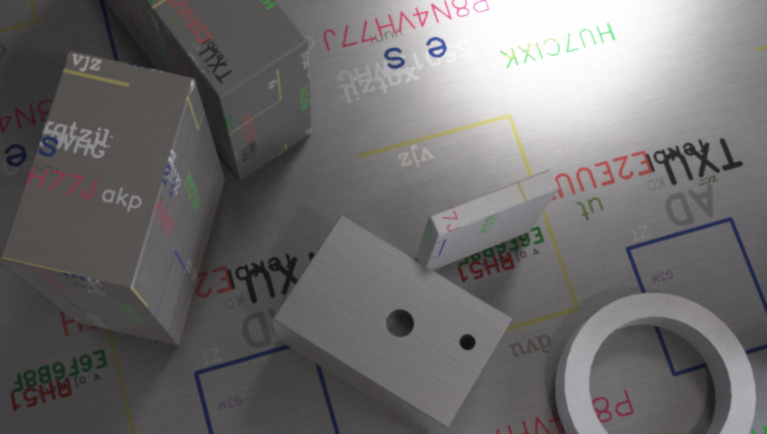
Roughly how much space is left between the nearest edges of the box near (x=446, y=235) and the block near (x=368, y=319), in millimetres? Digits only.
11

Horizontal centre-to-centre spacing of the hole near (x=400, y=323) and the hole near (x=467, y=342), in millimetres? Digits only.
35

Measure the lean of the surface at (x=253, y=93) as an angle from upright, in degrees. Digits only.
0

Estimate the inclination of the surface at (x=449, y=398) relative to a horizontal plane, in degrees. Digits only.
0

